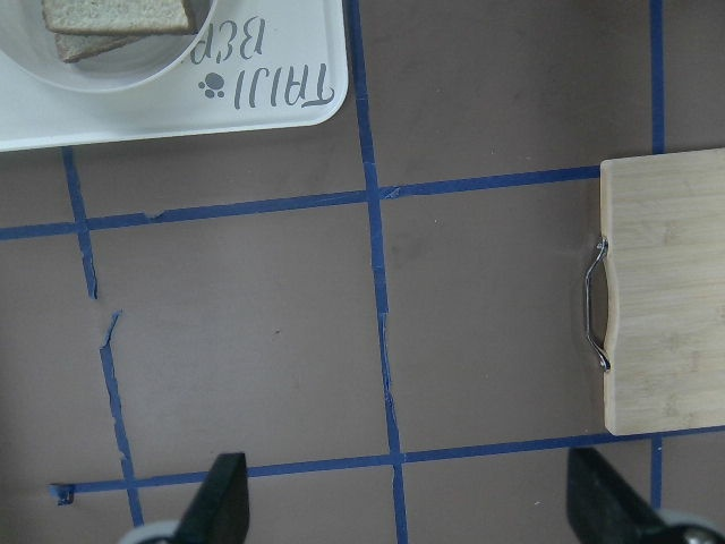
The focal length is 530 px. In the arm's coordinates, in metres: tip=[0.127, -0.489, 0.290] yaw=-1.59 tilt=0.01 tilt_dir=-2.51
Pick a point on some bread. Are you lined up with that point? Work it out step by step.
Bread: at (111, 17)
Going straight down, the gripper lands at: (378, 300)
Offset right in the picture ≈ -0.189 m
Offset up in the picture ≈ 0.219 m
Picture right, in the arm's axes = (cos(yaw), sin(yaw)) = (cos(-1.59), sin(-1.59)) = (-0.019, -1.000)
Picture up, in the arm's axes = (-sin(yaw), cos(yaw)) = (1.000, -0.019)
Move = offset right × picture right + offset up × picture up = -0.189 × (-0.019, -1.000) + 0.219 × (1.000, -0.019) = (0.223, 0.185) m
Target = tip + move = (0.127, -0.489) + (0.223, 0.185) = (0.350, -0.304) m
Length of the move = √(0.223² + 0.185²) = 0.290 m
Lined up (within 0.02 m)? 0.290 ≥ 0.02, so no
